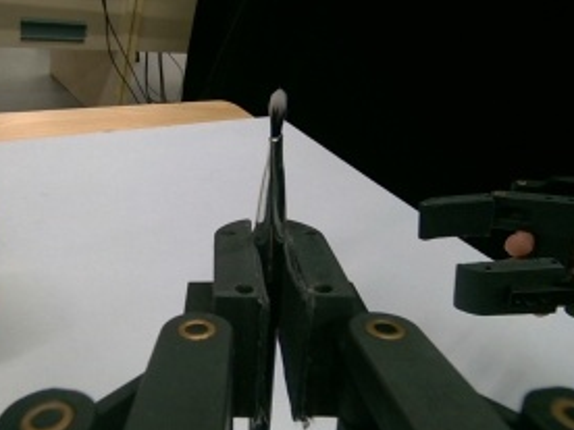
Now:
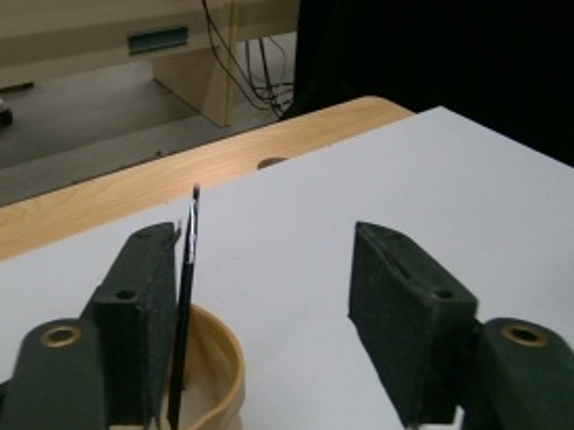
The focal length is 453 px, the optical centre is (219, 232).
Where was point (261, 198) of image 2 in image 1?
[87, 154]
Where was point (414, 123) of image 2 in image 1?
[249, 124]
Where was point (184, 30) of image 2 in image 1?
[82, 27]
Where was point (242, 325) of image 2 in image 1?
[30, 244]
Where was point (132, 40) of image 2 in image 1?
[24, 25]
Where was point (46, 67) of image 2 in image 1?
out of view
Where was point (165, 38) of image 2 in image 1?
[61, 31]
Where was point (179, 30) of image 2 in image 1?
[77, 26]
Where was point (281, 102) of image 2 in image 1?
hidden
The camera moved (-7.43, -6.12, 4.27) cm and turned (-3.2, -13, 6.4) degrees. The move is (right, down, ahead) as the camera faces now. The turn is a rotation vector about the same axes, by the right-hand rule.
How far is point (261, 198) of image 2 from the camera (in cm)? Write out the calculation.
Same point in image 1: (87, 154)
Lens distortion: small
Corrected for the turn = (87, 154) rotated by (3.2, 13, -6.4) degrees = (183, 141)
Shift in x = 183 − 261 = -78 px
Pixels from centre = 183 − 219 = -36 px
Depth = (focal length × move right − pixels from centre × move ahead) ÷ shift = (453 × (-7.43) − (-36) × 4.27) ÷ (-78) = (-3365.79 − (-153.72)) ÷ (-78) = -3212.07 ÷ (-78) = 41.2 cm
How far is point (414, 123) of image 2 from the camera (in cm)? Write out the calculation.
Same point in image 1: (249, 124)
Lens distortion: small
Corrected for the turn = (249, 124) rotated by (3.2, 13, -6.4) degrees = (342, 83)
Shift in x = 342 − 414 = -72 px
Pixels from centre = 342 − 219 = 123 px
Depth = (focal length × move right − pixels from centre × move ahead) ÷ shift = (453 × (-7.43) − 123 × 4.27) ÷ (-72) = (-3365.79 − 525.21) ÷ (-72) = -3891 ÷ (-72) = 54.0 cm
